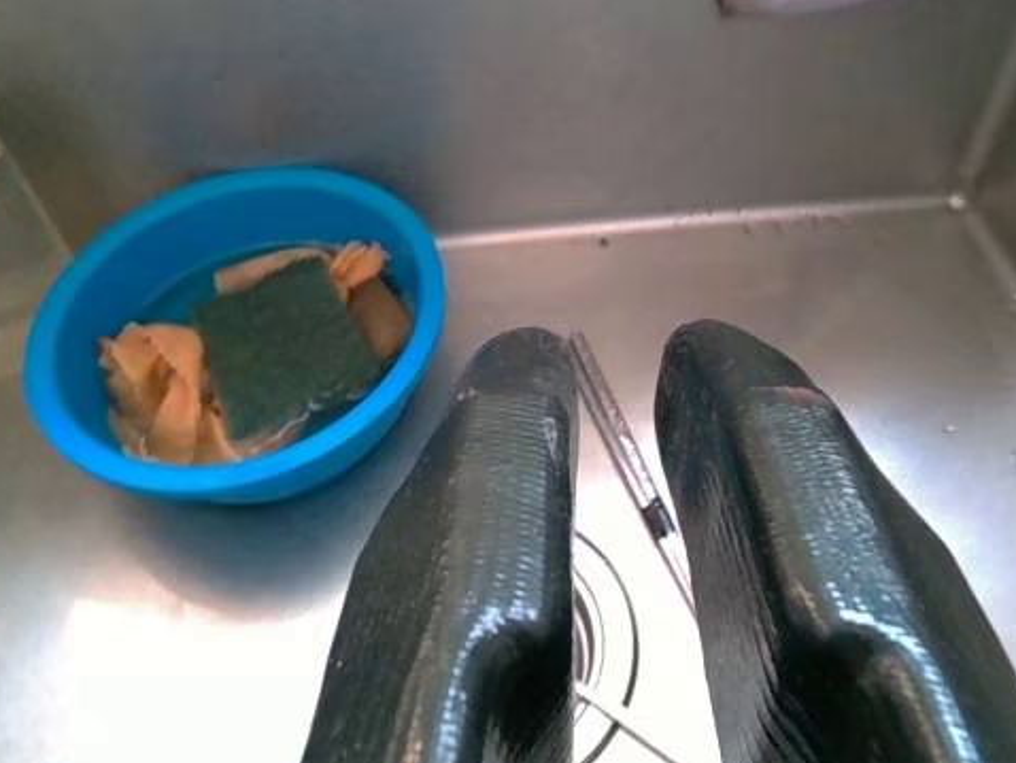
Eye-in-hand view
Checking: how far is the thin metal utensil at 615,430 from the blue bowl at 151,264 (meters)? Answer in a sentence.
Measured point to point, the thin metal utensil at 615,430 and the blue bowl at 151,264 are 0.220 meters apart.
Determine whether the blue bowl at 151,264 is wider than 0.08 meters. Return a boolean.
true
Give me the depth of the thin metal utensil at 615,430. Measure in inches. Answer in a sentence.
The distance from the camera to the thin metal utensil at 615,430 is 14.5 inches.
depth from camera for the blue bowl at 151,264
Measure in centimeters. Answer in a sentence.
The depth of the blue bowl at 151,264 is 37.8 centimeters.
